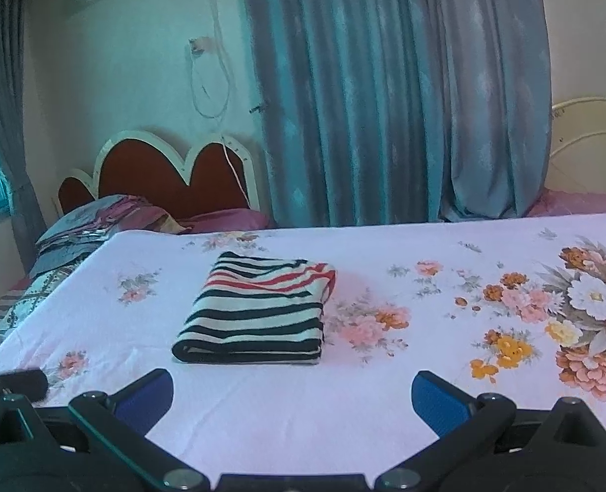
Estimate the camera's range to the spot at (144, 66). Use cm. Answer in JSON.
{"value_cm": 179}
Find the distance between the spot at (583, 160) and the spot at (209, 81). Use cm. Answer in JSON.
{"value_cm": 207}
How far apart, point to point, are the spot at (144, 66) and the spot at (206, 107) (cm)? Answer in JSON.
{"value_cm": 48}
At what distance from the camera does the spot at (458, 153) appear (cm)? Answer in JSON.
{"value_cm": 161}
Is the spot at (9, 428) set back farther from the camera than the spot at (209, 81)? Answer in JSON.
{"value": false}
